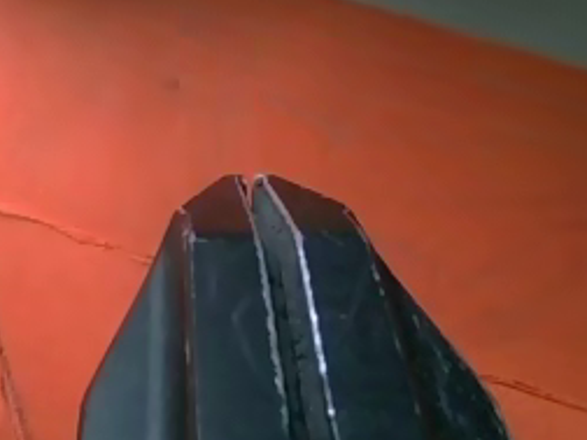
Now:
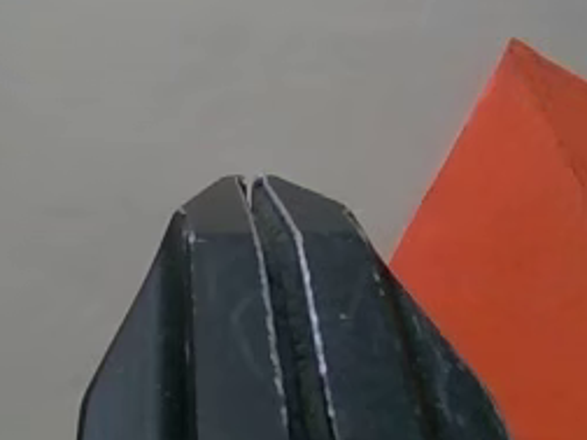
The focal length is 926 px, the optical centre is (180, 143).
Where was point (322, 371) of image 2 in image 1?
on the gripper
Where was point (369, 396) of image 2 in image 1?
on the gripper
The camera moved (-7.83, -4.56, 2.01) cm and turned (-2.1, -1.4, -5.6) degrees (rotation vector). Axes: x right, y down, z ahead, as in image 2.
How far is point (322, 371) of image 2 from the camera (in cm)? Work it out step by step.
In image 1: it moves with the camera, so can't triangulate
Estimated depth ≈ 6.4 cm
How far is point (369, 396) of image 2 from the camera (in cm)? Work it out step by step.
In image 1: it moves with the camera, so can't triangulate
Estimated depth ≈ 6.3 cm
